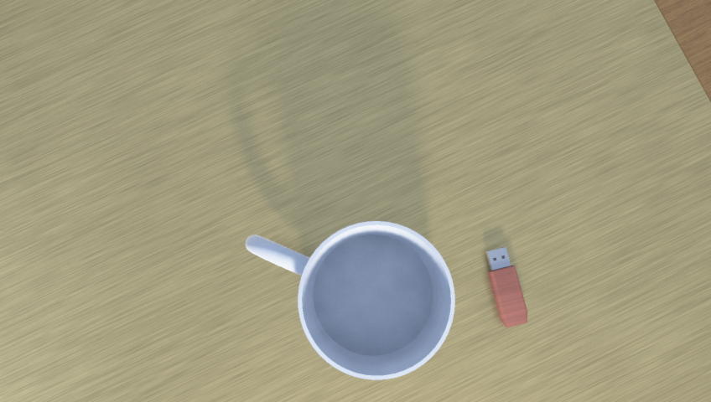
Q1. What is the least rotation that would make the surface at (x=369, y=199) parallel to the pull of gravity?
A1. 90°.

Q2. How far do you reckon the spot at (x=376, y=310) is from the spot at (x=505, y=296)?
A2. 3.1 in.

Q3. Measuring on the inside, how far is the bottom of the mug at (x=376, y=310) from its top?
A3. 2.6 in.

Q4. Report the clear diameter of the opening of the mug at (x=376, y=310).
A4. 3.0 in.

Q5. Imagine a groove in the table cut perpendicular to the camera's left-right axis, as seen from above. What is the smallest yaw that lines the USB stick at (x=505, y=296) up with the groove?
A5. 13°.

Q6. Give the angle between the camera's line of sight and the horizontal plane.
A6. 83°.

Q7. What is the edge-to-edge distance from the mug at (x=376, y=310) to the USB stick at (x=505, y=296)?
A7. 1.3 in.

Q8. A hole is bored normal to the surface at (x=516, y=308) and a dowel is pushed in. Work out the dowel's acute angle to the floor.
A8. 90°.

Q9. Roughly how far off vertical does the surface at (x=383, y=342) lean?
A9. 90°.

